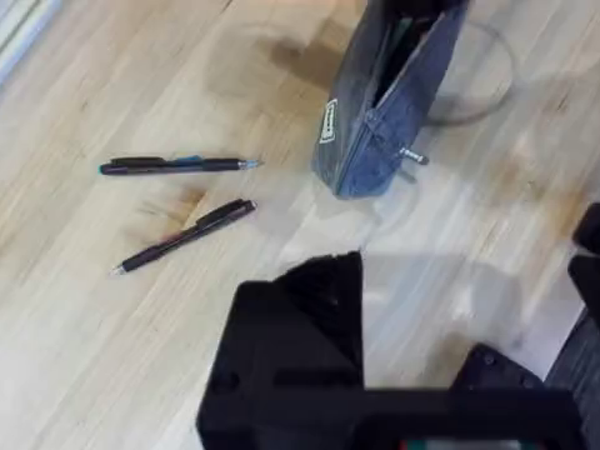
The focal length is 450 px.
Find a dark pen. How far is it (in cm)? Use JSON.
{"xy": [235, 210], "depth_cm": 41.9}
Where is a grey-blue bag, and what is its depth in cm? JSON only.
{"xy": [355, 130], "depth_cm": 34.8}
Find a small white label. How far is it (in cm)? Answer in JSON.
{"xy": [330, 119], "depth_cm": 39.3}
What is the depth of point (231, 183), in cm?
43.1
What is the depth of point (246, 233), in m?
0.425
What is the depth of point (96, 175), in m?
0.427
